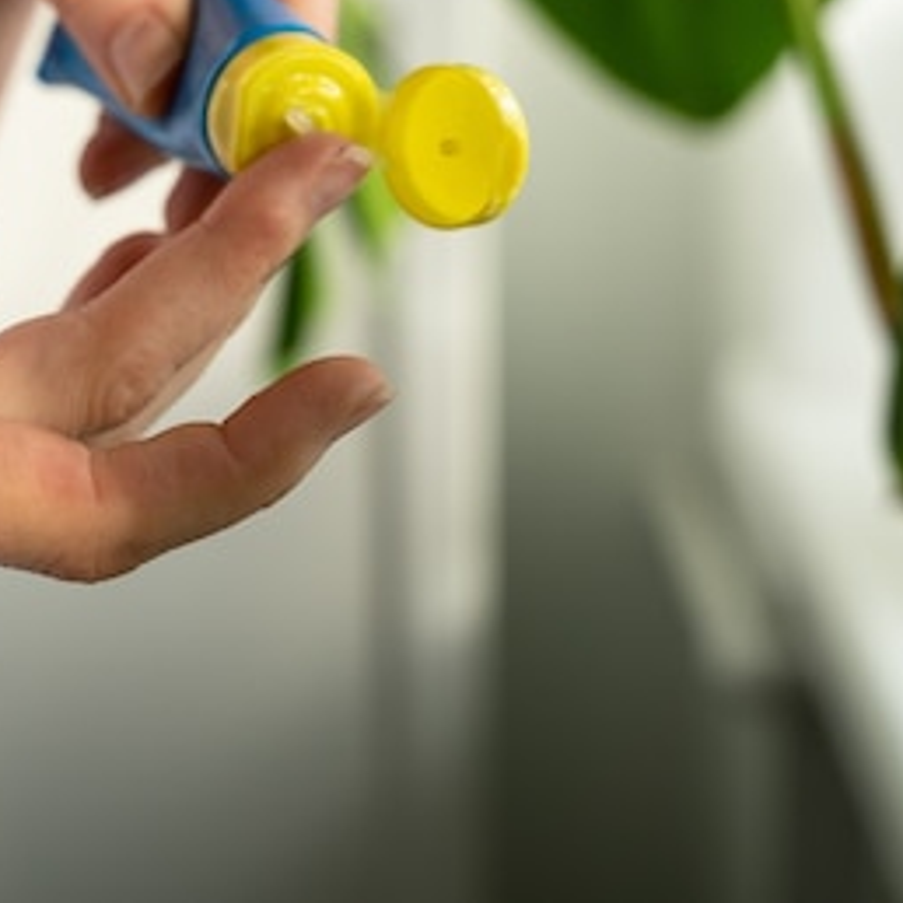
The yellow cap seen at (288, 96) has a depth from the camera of 48.4 centimetres.
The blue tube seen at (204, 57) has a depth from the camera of 52.7 centimetres.
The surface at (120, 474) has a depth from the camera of 43.2 centimetres.
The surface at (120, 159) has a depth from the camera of 58.8 centimetres.
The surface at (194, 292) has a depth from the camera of 43.5 centimetres.
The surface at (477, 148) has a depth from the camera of 46.7 centimetres.
